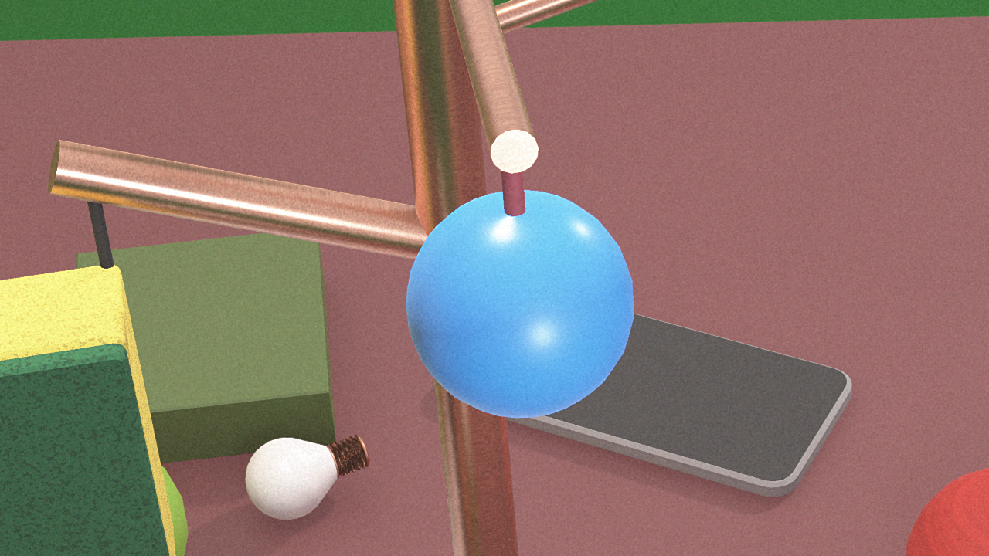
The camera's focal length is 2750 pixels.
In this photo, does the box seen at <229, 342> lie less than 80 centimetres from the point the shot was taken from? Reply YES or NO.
NO
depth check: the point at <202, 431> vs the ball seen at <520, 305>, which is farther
the point at <202, 431>
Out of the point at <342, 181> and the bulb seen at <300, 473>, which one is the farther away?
the point at <342, 181>
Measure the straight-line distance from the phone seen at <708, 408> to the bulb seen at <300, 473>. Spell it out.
seventeen centimetres
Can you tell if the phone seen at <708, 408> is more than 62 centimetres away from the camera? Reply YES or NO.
YES
